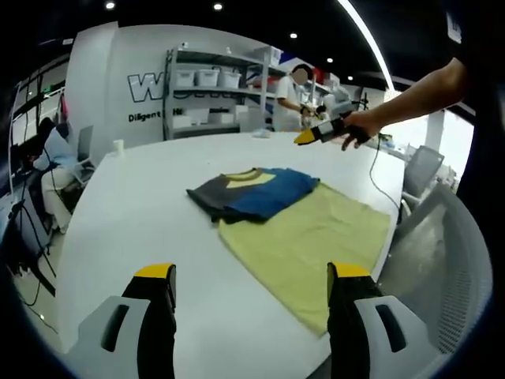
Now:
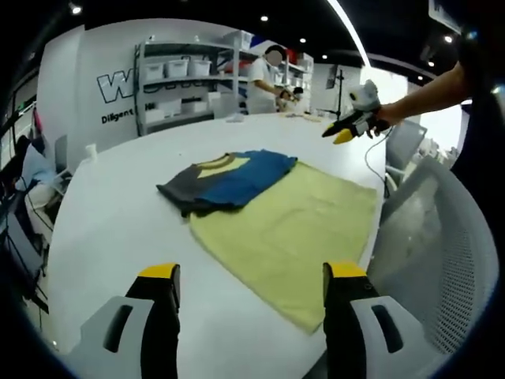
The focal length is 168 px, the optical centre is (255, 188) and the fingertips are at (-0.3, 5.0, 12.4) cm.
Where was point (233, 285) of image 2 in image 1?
[256, 289]
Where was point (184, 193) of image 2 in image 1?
[213, 200]
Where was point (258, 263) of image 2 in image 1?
[280, 271]
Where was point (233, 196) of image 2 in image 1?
[260, 208]
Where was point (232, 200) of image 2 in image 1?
[258, 212]
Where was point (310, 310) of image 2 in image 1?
[322, 314]
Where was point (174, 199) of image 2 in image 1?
[203, 204]
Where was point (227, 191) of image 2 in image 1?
[254, 203]
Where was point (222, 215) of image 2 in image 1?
[249, 225]
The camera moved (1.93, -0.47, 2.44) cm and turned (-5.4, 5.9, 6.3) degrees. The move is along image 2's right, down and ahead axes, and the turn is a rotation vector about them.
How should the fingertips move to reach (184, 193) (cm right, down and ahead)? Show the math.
In image 1: (213, 200)
Lens distortion: too large to triangulate
Estimated depth ≈ 31.2 cm
Right of the camera ≈ -14.2 cm
Down from the camera ≈ 0.8 cm
From the fingertips = (right, down, depth) - fingertips = (-14.2, 0.8, 31.2) - (-0.3, 5.0, 12.4) = (-13.9, -4.2, 18.8) cm
Between the fingers? no
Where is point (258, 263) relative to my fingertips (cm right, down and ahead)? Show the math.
In image 1: (280, 271)
Lens distortion: too large to triangulate
Estimated depth ≈ 19.9 cm
Right of the camera ≈ 0.3 cm
Down from the camera ≈ 9.5 cm
From the fingertips = (right, down, depth) - fingertips = (0.3, 9.5, 19.9) - (-0.3, 5.0, 12.4) = (0.6, 4.5, 7.5) cm
Between the fingers? no
